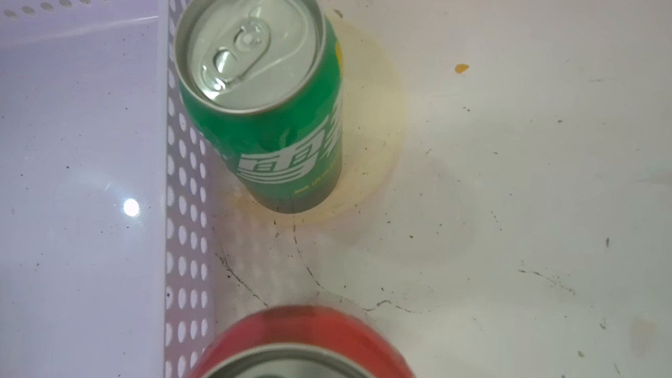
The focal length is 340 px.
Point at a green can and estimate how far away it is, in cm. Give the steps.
Pixel: (258, 49)
Edge pixels: (185, 106), (341, 76)
Apparent size = √((341 − 185)² + (106 − 76)²) = 159 px
Physical size ≈ 5.7 cm
Depth = focal length × physical size ÷ apparent size = 340 × 5.7 ÷ 159 = 12.2 cm
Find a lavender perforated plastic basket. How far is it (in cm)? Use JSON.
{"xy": [14, 160], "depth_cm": 25.6}
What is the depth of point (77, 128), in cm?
25.5
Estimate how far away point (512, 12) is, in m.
0.23
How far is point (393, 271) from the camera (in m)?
0.21
